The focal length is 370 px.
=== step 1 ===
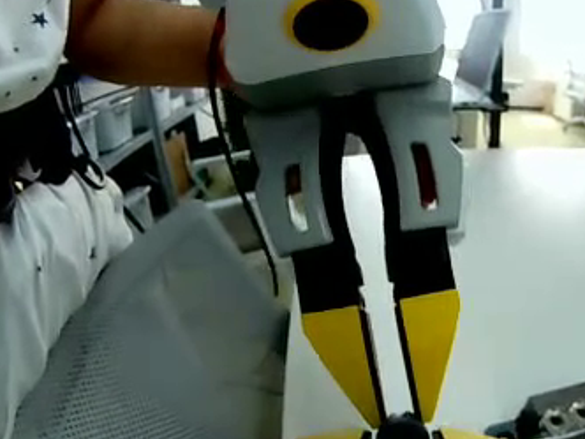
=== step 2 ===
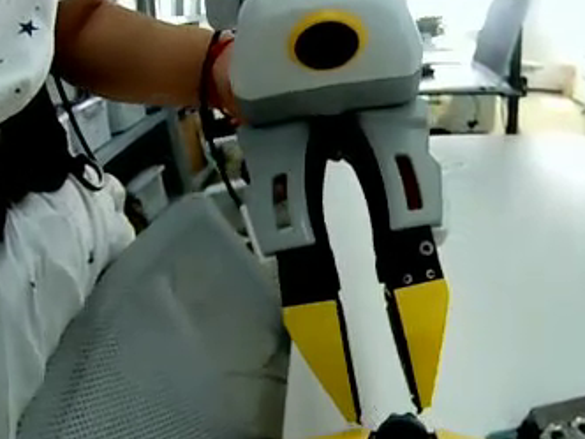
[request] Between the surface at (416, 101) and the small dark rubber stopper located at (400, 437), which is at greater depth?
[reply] The surface at (416, 101)
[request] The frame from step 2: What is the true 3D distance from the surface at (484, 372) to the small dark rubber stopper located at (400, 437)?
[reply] 226 millimetres
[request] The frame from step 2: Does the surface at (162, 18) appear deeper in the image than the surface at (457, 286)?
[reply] Yes
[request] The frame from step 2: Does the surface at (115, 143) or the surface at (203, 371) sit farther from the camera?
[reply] The surface at (115, 143)
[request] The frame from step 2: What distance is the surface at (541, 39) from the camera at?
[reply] 3330 millimetres
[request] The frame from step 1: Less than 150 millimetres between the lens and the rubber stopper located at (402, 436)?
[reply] Yes
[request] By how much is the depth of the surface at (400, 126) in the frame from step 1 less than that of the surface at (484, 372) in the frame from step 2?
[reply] 137 millimetres
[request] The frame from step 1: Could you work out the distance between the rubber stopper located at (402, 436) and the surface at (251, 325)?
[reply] 272 millimetres
